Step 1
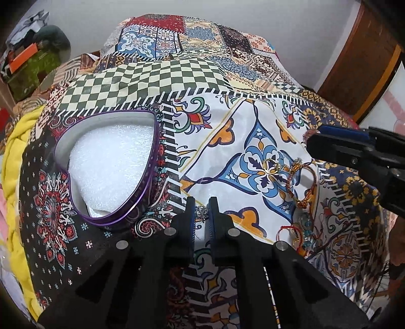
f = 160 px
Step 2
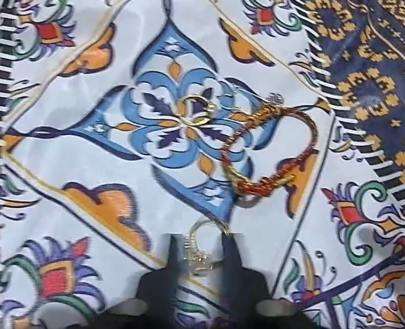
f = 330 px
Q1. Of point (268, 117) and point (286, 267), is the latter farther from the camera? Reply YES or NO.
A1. NO

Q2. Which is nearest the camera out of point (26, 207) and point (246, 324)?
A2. point (246, 324)

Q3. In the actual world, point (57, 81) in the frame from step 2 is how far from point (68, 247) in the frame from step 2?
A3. roughly 8.8 cm

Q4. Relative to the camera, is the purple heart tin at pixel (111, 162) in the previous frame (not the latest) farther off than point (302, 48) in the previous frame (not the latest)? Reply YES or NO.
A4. NO

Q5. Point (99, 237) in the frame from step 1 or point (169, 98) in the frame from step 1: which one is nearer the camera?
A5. point (99, 237) in the frame from step 1

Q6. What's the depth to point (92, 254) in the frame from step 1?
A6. roughly 7.7 cm

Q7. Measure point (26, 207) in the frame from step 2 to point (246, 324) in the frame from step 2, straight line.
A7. roughly 9.7 cm

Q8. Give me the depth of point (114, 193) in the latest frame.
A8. roughly 13.2 cm

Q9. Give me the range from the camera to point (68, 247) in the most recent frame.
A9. roughly 11.6 cm

